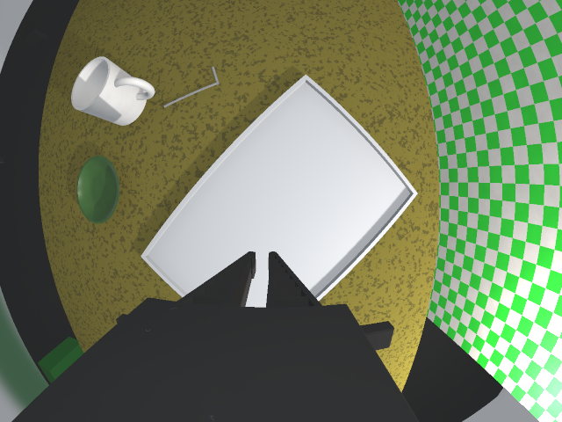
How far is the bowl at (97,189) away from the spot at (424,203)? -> 47.5 cm
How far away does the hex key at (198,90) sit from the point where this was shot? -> It's 23.9 cm away.
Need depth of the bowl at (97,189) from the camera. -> It's about 24.6 cm away.
